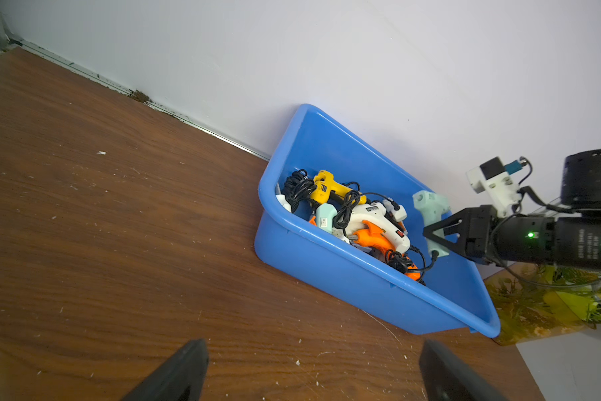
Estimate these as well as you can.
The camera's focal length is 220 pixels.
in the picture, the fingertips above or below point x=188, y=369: above
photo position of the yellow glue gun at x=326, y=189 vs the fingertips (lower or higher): higher
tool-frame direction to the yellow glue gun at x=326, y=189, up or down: down
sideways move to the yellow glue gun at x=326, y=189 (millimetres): right: 32
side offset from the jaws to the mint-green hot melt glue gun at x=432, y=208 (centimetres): right: 22.4
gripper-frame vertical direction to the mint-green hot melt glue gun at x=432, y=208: down
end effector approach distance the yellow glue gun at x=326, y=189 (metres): 0.323
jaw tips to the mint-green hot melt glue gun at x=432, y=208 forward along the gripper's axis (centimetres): 30.8
